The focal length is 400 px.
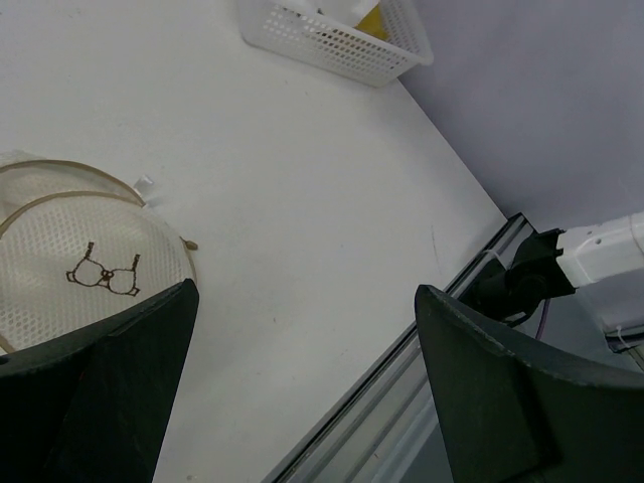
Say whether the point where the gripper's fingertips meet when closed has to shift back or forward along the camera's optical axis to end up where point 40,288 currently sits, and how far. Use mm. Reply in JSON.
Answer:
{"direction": "forward", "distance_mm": 151}

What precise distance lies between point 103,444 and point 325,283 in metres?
0.397

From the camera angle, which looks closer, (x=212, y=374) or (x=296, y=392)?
(x=212, y=374)

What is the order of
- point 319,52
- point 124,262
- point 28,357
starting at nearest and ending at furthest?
point 28,357 → point 124,262 → point 319,52

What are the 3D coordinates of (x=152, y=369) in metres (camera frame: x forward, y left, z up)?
(0.111, 0.048, -0.036)

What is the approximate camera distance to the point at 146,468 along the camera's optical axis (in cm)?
10.9

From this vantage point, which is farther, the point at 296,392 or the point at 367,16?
the point at 367,16

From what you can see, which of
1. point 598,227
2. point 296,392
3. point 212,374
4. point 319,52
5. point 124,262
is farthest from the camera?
point 319,52

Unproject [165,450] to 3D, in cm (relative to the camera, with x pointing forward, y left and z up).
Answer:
(32.2, 12.8, -17.0)

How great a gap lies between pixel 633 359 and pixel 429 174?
1.773 ft

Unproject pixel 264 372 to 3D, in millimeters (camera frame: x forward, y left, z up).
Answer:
(393, 56, -129)

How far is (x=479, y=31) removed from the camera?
0.710 metres

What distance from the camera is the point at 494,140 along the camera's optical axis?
0.771 m

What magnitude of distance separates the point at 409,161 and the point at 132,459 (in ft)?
2.133

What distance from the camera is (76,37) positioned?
17.89 inches

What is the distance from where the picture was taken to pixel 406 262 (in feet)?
1.868

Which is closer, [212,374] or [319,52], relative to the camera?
[212,374]

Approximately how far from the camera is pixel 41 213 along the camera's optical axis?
0.316 m

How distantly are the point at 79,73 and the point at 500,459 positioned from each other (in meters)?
0.525

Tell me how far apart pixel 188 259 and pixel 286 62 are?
1.322 feet

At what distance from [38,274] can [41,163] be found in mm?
93

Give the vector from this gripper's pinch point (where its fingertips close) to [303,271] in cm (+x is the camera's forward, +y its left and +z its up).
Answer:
(32.2, 1.5, -1.5)

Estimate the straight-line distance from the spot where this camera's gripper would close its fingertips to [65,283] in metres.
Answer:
0.255

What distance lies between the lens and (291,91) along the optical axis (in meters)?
0.609

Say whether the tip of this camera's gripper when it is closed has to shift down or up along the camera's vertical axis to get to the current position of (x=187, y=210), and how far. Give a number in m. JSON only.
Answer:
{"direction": "up", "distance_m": 0.054}

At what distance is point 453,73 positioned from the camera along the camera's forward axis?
2.527ft

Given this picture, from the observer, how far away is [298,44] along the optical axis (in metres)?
0.611
